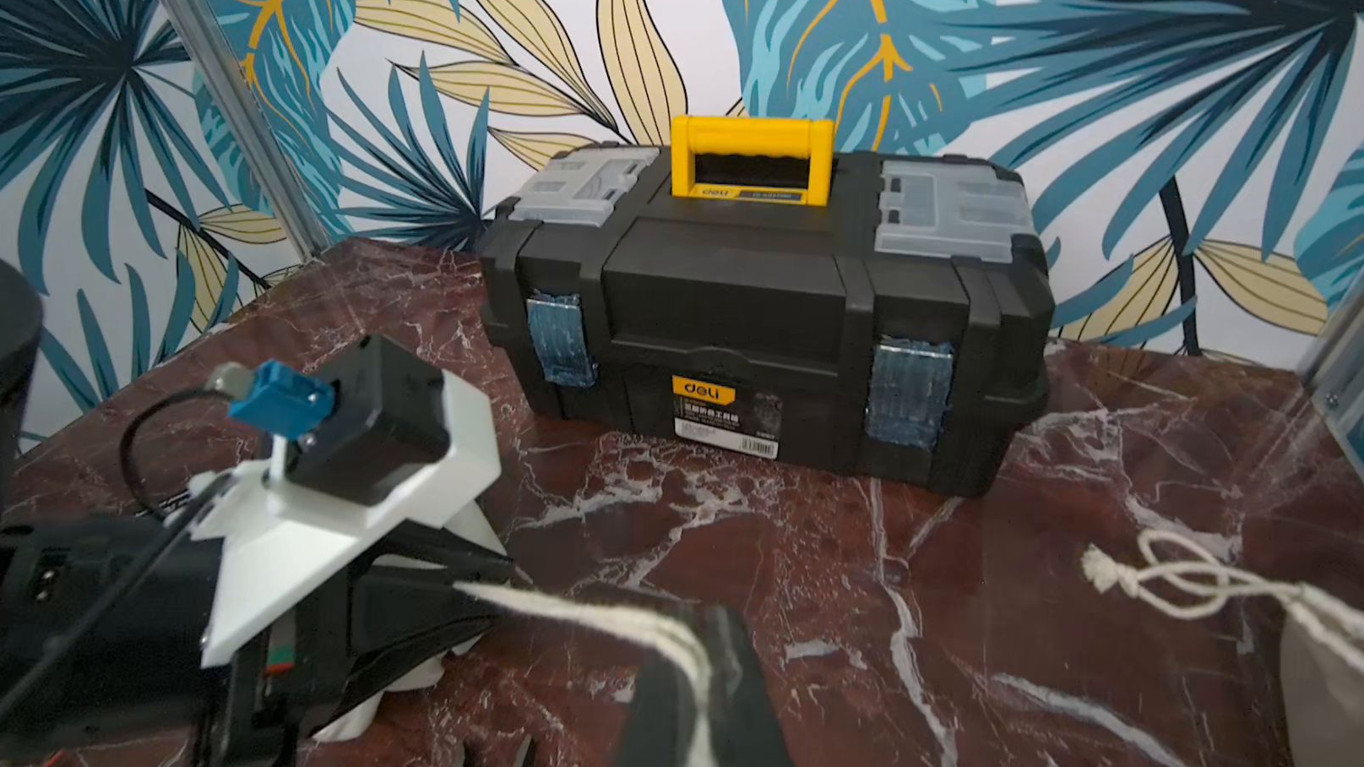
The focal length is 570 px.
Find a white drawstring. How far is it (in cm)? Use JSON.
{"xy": [1203, 579], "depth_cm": 37.3}
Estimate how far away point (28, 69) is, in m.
0.572
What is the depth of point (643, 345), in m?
0.420
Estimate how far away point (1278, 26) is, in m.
0.408
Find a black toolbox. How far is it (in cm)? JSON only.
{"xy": [831, 335], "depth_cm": 37.4}
